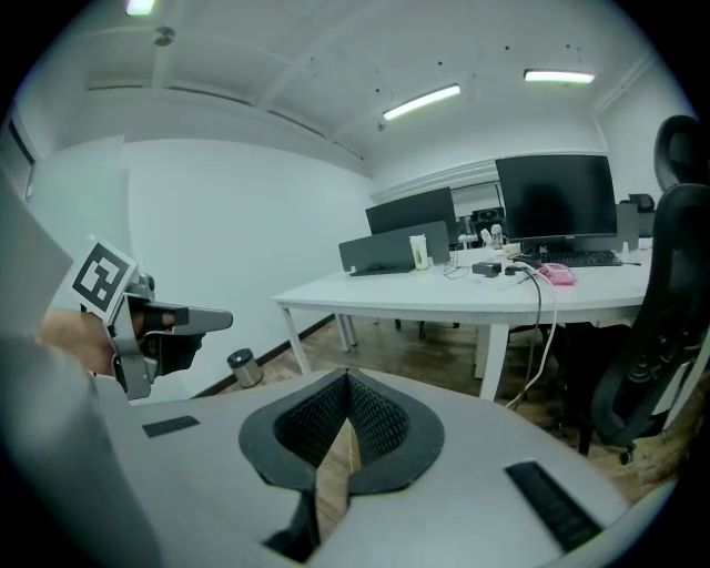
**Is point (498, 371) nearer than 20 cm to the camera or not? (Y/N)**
N

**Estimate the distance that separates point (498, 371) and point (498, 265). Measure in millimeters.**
339 mm

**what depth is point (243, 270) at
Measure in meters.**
1.501 m

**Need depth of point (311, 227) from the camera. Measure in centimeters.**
220.4 cm

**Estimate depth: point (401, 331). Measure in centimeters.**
174.3 cm

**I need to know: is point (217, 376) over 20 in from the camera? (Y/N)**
Y

